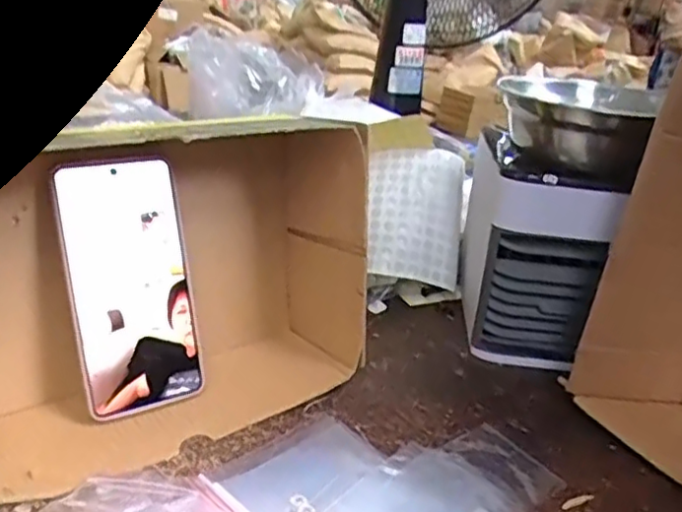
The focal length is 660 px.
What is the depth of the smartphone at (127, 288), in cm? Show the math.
Edge pixels: (108, 161), (147, 409)
Physical span across the view: about 16.5 cm
Span in pixels = sqrt((147 - 108)^2 + (409 - 161)^2) = 251 px
Distance from the camera = focal length * physical span / span in pixels = 660 * 16.5 / 251 = 43.4 cm
